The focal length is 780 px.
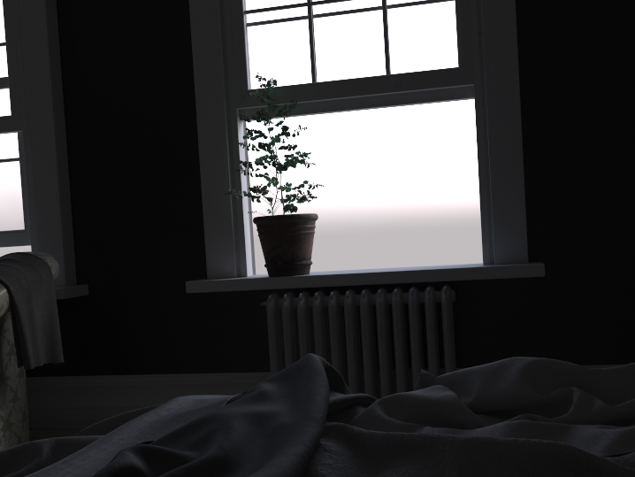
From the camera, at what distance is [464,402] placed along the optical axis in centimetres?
176

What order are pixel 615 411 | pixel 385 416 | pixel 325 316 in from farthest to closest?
pixel 325 316 > pixel 385 416 > pixel 615 411

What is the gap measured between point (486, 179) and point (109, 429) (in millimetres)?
2875

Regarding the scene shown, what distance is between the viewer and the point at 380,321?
13.7ft

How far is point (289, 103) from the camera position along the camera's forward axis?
4.55 m

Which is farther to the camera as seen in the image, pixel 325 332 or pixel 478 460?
pixel 325 332

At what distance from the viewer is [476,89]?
432cm

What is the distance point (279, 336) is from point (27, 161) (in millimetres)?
1973

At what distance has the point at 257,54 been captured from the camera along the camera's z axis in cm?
461

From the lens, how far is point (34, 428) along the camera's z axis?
501 cm

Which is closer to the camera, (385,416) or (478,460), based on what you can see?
(478,460)

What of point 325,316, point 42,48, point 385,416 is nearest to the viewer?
point 385,416

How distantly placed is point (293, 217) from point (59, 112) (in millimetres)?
1726

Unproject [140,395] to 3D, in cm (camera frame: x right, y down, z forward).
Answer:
(-111, 98, 487)

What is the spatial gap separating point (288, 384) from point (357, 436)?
0.30 m

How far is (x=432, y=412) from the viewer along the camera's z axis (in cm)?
167

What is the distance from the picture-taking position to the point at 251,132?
4352mm

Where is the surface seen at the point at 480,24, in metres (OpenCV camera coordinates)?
(0.89, -1.16, 4.33)

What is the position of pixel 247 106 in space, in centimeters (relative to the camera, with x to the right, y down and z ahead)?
(-41, -77, 461)

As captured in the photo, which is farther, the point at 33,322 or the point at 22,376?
the point at 22,376

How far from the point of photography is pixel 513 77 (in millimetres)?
4245

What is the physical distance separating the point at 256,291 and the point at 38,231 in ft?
4.69

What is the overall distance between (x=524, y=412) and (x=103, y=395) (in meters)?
3.75
